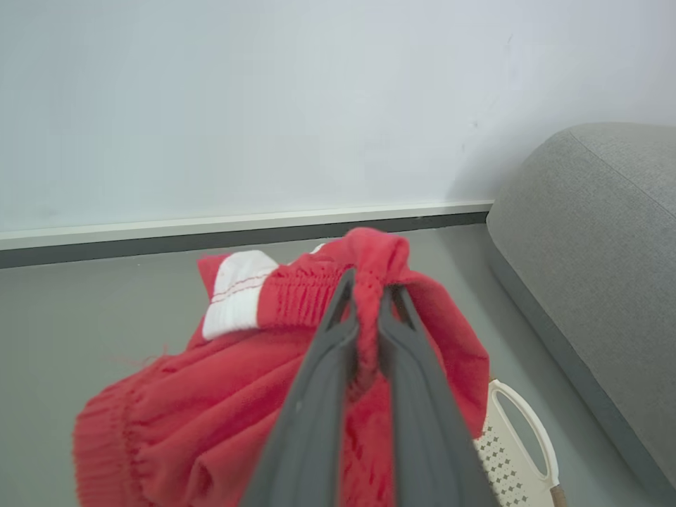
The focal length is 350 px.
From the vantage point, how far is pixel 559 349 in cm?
49.0

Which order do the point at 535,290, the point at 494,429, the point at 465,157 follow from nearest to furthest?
the point at 494,429
the point at 535,290
the point at 465,157

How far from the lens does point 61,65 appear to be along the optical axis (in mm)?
405

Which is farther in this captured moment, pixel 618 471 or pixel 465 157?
pixel 465 157

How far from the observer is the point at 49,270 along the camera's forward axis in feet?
1.84

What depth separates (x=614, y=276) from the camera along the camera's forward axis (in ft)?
1.32

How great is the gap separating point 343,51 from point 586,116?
1.721 ft

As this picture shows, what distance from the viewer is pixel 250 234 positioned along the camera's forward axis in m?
0.64

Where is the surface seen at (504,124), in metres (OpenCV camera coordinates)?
(0.312, -0.242, 0.614)

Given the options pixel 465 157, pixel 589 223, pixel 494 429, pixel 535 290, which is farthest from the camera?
pixel 465 157

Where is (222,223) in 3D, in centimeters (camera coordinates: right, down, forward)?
(-19.8, -5.1, 60.7)

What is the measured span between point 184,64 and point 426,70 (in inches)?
13.18

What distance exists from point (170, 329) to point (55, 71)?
354 mm

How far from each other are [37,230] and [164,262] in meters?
0.19

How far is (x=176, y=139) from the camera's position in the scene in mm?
500

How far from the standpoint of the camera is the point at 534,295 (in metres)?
0.52

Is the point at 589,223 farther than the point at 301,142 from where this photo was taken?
No

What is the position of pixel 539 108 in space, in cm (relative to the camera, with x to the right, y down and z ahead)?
(37.7, -27.2, 60.5)

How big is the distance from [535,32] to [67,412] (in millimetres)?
846

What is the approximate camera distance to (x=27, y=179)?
0.49 meters

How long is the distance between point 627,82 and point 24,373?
3.624 ft

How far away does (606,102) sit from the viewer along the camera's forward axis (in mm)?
630
